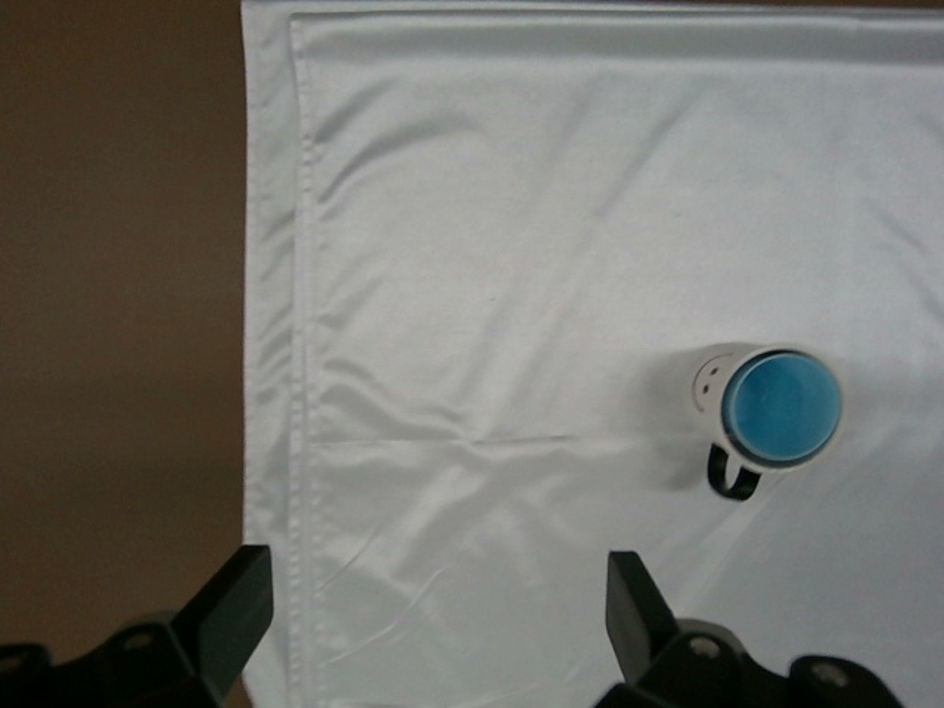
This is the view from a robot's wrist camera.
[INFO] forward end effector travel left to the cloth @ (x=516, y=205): 13.1 inches.
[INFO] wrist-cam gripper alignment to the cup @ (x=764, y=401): 8.5 inches right and 0.4 inches up.
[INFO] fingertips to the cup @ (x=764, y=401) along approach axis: 9.6 inches.
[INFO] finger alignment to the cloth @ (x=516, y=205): 1.7 inches right and 6.5 inches up.
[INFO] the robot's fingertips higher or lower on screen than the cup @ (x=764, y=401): Lower.
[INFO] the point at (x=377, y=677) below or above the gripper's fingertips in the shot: Below.
